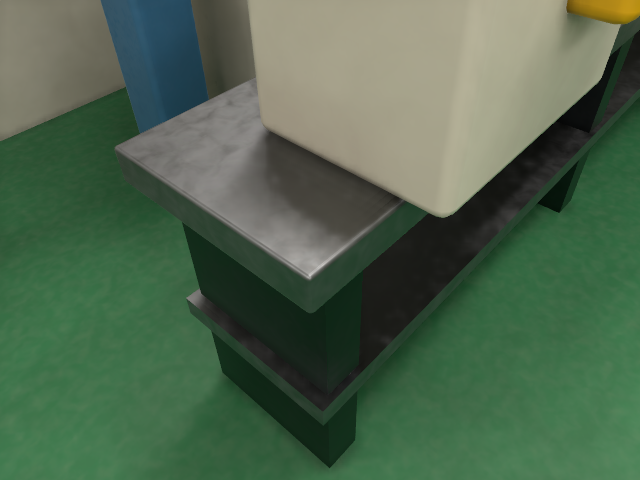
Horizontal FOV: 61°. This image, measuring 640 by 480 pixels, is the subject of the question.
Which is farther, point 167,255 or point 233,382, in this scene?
point 167,255

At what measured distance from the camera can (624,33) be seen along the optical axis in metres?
1.655

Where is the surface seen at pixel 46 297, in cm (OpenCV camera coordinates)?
(-108.6, 22.8, 214.7)

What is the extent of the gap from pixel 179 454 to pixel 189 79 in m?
1.394

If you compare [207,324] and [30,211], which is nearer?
[207,324]

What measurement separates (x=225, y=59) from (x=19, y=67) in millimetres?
1288

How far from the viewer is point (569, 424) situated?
1.711 m

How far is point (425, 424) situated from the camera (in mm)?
1723

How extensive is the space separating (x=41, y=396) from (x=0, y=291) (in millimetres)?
585

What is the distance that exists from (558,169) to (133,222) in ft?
5.892

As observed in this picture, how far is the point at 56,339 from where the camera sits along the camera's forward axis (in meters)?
1.998

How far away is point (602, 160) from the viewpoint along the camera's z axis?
2.713m

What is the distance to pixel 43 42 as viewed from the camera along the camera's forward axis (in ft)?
9.528

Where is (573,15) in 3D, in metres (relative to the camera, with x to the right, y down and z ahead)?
(0.449, -0.398, 0.958)

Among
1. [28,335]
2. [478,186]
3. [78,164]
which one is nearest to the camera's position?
[478,186]

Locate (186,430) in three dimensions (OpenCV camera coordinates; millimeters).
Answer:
(-427, 609, 1728)

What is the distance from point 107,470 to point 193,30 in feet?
5.146

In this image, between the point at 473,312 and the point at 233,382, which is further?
the point at 473,312

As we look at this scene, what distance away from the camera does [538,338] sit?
6.396ft

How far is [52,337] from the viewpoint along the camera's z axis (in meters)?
2.005

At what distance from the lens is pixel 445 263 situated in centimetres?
165.2

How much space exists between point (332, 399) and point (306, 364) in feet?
0.355

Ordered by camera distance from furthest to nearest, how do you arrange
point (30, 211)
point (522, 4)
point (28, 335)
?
point (30, 211) → point (28, 335) → point (522, 4)
